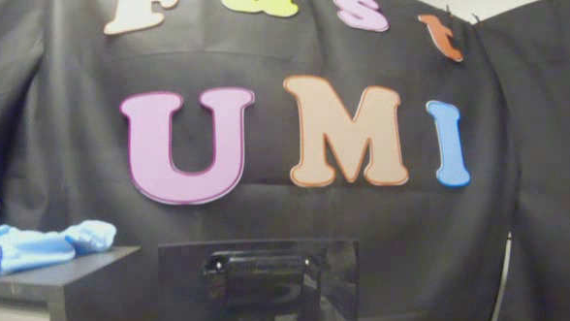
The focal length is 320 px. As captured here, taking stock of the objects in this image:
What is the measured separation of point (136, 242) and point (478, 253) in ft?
3.240

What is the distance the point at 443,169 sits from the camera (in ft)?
2.812

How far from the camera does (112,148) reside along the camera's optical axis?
680 millimetres

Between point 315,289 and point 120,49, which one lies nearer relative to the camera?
point 315,289

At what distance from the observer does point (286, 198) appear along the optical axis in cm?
73.4

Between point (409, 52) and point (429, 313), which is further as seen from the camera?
point (409, 52)

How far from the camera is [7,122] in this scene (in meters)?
0.567

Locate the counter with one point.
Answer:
[85,266]

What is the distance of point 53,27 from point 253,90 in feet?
2.125

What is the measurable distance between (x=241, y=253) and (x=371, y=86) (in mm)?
645

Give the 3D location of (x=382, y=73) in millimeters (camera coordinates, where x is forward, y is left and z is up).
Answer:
(882, -291, 304)

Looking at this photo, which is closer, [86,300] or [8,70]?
[86,300]

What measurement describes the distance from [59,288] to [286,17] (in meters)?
0.933

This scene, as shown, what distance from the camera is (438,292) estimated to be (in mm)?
775

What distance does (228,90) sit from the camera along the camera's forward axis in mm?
763

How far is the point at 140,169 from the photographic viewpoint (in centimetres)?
68.1

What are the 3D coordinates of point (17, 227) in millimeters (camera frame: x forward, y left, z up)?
(537, 620, -143)

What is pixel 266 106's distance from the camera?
0.775m
